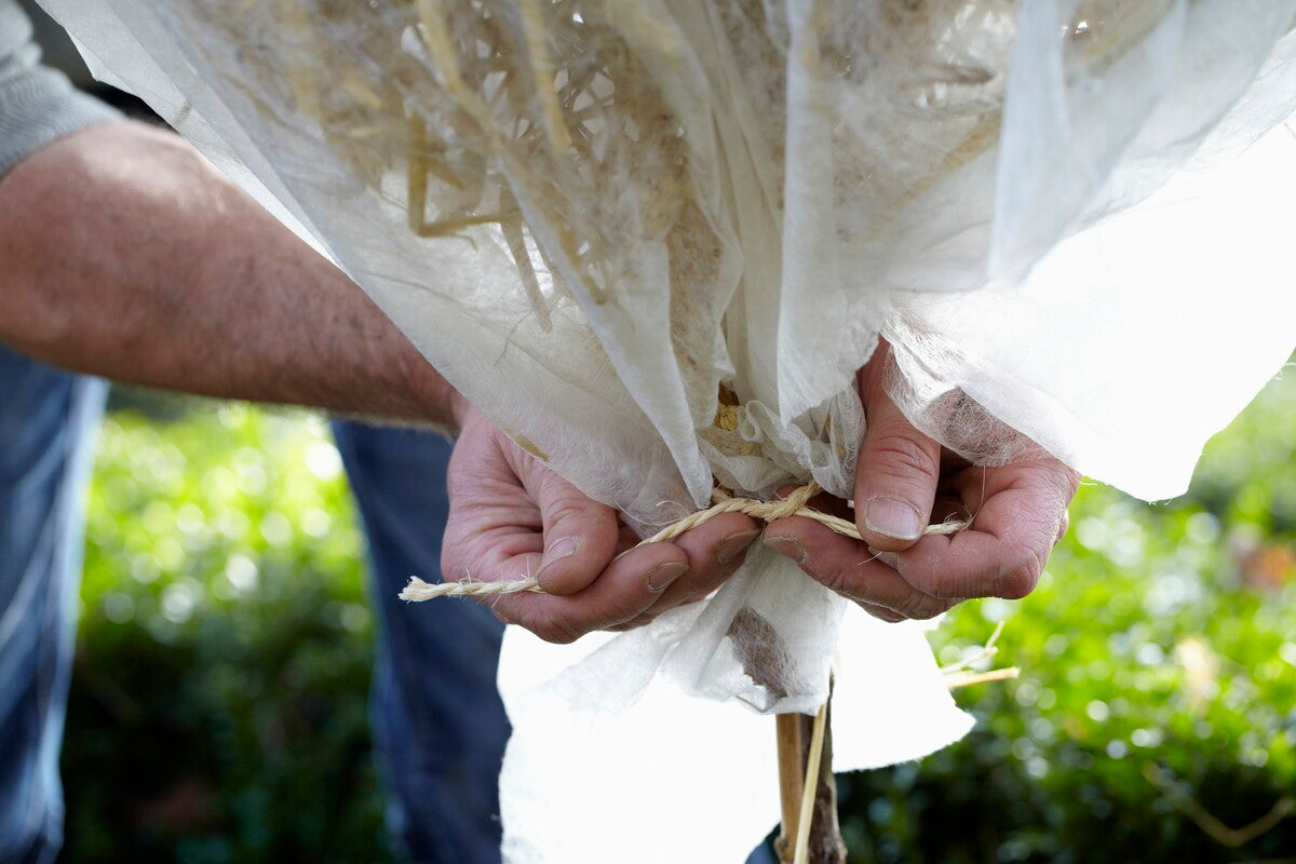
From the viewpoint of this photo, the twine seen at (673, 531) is 548mm away.
